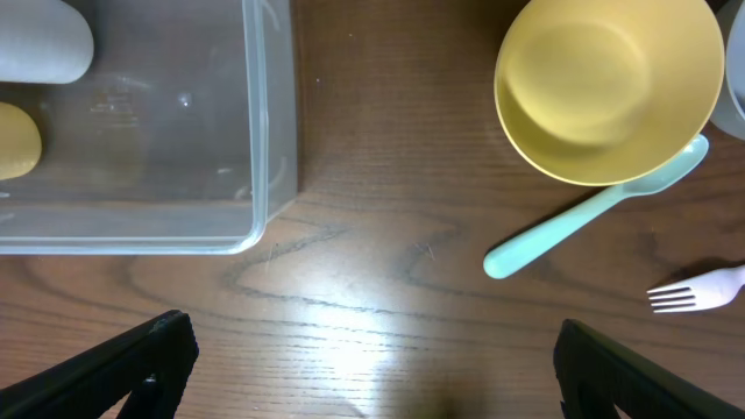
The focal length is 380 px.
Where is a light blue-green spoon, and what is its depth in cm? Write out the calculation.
Location: (520, 250)
Edges: (485, 271), (708, 147)
Size in the image = sqrt((708 - 485)^2 + (271 - 147)^2) = 255 px
Physical size ≈ 16.3 cm
Depth = focal length * physical size / size in the image = 380 * 16.3 / 255 = 24.3 cm
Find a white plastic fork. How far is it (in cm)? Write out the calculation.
Location: (707, 291)
Edges: (695, 277), (704, 309)
Size in the image = sqrt((704 - 695)^2 + (309 - 277)^2) = 33 px
Physical size ≈ 2.3 cm
Depth = focal length * physical size / size in the image = 380 * 2.3 / 33 = 26.5 cm
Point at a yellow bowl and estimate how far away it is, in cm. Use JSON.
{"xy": [609, 77], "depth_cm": 24.5}
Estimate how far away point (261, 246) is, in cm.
29.6
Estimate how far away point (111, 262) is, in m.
0.314
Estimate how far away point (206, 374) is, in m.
0.321
